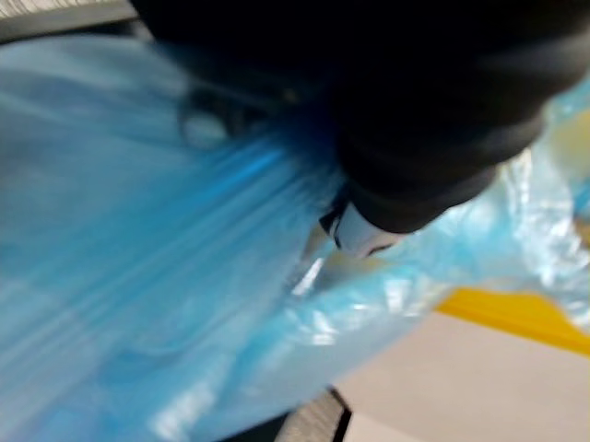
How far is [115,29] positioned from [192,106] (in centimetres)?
8.8

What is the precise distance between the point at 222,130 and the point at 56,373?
0.351 feet

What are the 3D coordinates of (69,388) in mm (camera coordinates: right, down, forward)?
(-90, 61, 106)

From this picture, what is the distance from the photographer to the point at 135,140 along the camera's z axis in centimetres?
9.9

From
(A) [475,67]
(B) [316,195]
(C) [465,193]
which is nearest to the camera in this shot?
(A) [475,67]

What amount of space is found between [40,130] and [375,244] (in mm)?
125

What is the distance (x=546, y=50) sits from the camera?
34mm

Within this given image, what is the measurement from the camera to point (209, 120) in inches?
3.63

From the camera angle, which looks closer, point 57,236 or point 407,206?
point 407,206

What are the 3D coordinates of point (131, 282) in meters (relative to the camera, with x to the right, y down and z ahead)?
(-0.058, 0.018, 0.095)

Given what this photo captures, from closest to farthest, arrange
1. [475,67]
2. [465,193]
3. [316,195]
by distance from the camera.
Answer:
[475,67] < [465,193] < [316,195]

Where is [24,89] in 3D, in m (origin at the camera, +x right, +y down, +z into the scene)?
(-0.105, -0.052, 0.104)

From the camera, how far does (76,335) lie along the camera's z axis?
0.328 feet

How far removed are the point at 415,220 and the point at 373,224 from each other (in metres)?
0.01

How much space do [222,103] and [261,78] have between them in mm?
17

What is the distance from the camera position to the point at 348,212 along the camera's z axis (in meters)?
0.08

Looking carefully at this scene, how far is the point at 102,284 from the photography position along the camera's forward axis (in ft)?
0.31

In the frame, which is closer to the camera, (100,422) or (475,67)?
(475,67)

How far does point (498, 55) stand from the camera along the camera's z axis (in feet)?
0.12

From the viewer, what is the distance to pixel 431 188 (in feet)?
0.19

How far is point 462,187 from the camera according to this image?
57mm
